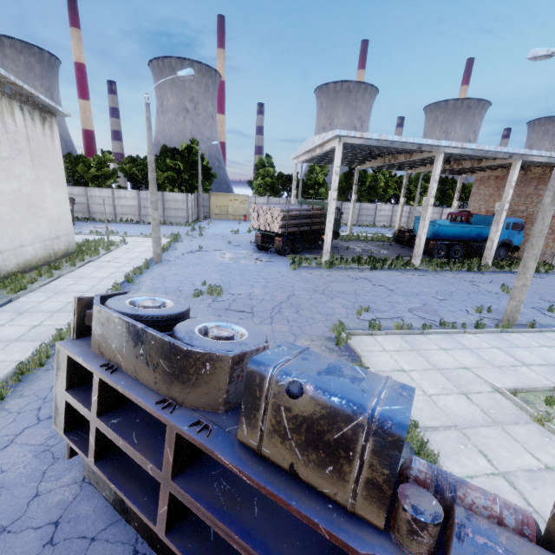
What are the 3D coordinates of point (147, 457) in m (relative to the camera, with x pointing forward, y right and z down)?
(3.15, -1.47, 2.04)

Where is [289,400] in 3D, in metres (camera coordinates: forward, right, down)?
(2.37, 0.10, 1.05)

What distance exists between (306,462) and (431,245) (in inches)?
981

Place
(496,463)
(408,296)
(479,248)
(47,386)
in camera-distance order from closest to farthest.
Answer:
(496,463), (47,386), (408,296), (479,248)

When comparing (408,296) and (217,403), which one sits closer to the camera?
(217,403)

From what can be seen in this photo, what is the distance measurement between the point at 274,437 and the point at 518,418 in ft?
22.8

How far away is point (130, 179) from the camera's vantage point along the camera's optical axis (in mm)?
34906

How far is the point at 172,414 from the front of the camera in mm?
2975

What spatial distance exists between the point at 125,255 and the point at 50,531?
657 inches

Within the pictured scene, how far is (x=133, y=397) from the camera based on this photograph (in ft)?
10.4

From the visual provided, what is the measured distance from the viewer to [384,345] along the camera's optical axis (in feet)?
29.8

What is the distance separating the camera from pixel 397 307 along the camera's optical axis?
12375 millimetres

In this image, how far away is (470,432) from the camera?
5844mm

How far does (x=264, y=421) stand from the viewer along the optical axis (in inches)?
98.0

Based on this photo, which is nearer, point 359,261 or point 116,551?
point 116,551

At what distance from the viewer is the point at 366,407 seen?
2.11 metres

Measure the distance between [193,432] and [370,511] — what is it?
1.70 m

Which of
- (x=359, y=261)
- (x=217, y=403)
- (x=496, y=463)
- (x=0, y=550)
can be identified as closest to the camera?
(x=217, y=403)

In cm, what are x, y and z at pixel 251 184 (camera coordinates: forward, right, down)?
(5638, -520, -1894)

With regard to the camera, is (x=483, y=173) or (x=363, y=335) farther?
(x=483, y=173)

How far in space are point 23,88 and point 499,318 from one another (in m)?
23.3

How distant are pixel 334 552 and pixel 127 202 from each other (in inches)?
1452

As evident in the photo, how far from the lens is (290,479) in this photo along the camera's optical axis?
240 centimetres
